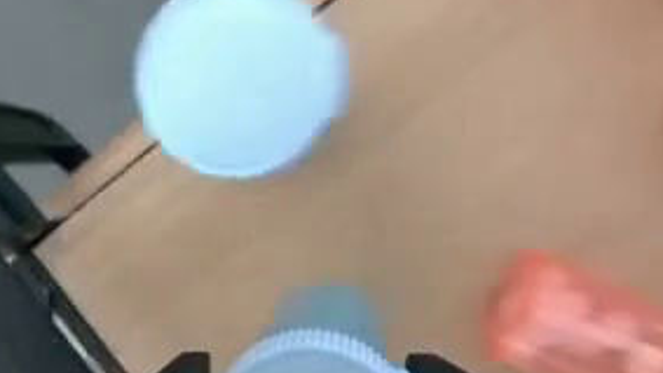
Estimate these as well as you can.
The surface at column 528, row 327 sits 15 cm from the camera.
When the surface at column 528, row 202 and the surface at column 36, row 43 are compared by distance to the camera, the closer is the surface at column 528, row 202.
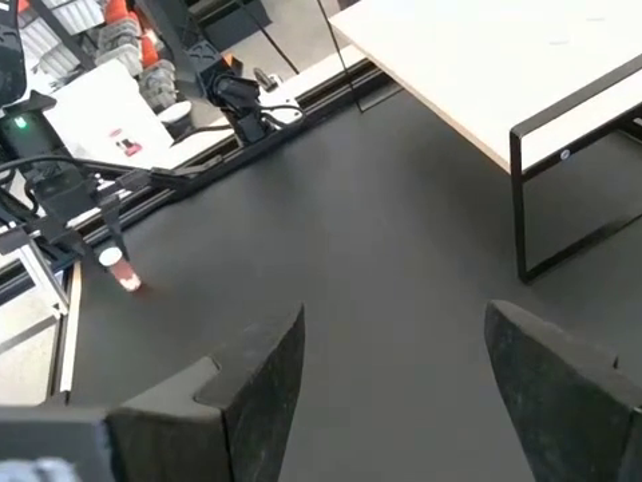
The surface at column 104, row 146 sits 229 cm from the camera.
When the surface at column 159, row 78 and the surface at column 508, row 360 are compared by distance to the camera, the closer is the surface at column 508, row 360.
